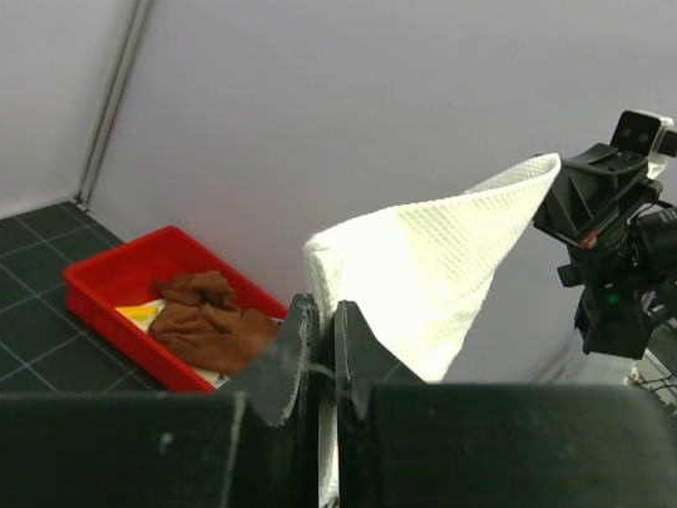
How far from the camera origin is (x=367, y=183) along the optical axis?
2.964 ft

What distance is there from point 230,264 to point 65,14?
0.543 metres

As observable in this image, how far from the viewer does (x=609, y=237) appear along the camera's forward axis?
460 mm

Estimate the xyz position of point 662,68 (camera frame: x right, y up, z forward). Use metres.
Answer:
(0.472, 0.270, 0.702)

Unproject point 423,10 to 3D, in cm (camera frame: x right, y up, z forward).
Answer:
(13.6, 39.0, 77.7)

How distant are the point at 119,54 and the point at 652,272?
97.3 cm

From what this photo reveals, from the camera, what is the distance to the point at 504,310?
90.1cm

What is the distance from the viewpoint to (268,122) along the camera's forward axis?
0.927m

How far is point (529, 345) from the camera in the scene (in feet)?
2.977

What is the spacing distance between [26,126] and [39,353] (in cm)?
41.8

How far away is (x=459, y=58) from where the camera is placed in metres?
0.782

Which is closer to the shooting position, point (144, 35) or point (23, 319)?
point (23, 319)

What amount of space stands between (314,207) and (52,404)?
929mm

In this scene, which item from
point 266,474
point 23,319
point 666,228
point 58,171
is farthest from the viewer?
point 58,171

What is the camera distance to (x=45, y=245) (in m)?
0.933

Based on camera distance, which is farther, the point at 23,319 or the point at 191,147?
the point at 191,147

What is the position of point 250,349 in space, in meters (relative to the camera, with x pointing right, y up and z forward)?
(-0.160, -0.173, 0.898)

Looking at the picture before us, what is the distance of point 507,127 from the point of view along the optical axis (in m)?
0.794

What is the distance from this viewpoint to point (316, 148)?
0.914 meters

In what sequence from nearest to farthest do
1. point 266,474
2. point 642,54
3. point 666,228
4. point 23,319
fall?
point 266,474
point 666,228
point 642,54
point 23,319

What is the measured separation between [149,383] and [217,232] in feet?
1.163

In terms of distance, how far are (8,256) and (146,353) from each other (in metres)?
0.327

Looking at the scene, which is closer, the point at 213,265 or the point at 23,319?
the point at 23,319
